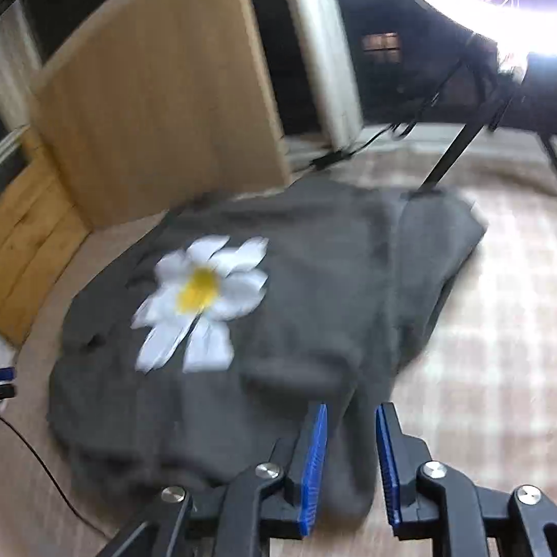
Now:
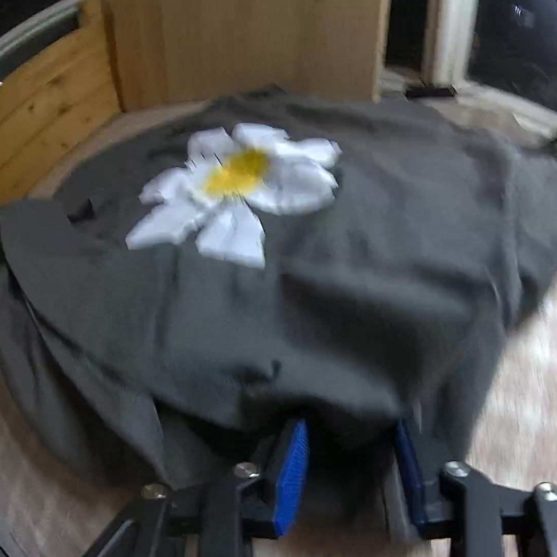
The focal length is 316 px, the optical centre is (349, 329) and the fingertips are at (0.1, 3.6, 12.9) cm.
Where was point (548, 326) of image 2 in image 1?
[440, 346]
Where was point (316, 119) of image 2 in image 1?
[247, 220]
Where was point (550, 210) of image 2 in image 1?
[424, 249]
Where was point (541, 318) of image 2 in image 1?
[433, 342]
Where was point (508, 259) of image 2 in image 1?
[385, 318]
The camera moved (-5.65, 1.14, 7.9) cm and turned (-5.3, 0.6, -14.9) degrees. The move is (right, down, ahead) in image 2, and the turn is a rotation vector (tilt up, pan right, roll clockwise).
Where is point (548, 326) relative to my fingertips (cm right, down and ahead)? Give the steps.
Same point in image 1: (440, 346)
Lens distortion: too large to triangulate
Depth by eye ~ 16.7 cm
Right of the camera ~ 12.3 cm
Down from the camera ~ -0.2 cm
From the fingertips = (right, down, depth) - fingertips = (12.3, -0.2, 16.7) - (0.1, 3.6, 12.9) = (12.2, -3.8, 3.8) cm
Is that point where the fingertips would close? no
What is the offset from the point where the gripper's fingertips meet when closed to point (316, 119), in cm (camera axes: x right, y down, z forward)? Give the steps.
Same point in image 1: (247, 220)
Lens distortion: too large to triangulate
Depth by eye ~ 23.8 cm
Right of the camera ~ -2.9 cm
Down from the camera ~ -18.9 cm
From the fingertips = (right, down, depth) - fingertips = (-2.9, -18.9, 23.8) - (0.1, 3.6, 12.9) = (-3.0, -22.5, 10.9) cm
Is that point where the fingertips would close? no
